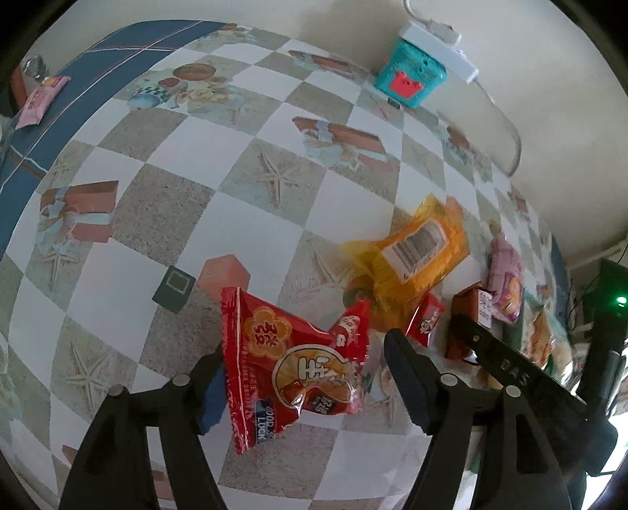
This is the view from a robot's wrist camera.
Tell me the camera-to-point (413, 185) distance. 220 millimetres
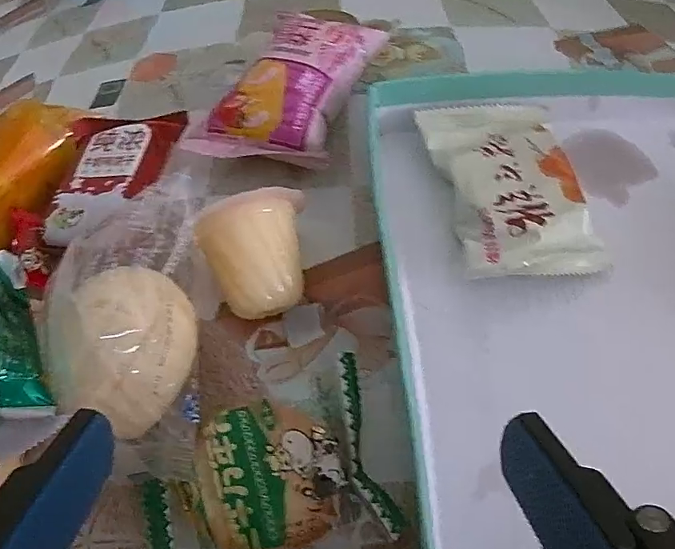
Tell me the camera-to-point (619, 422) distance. 152 millimetres
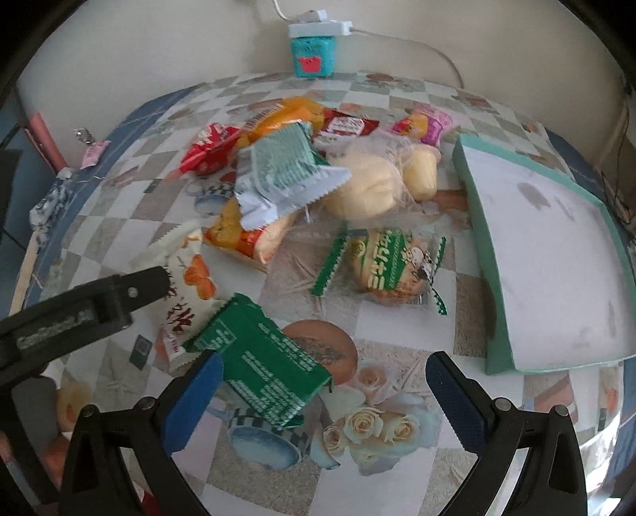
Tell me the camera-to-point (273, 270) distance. 172 millimetres
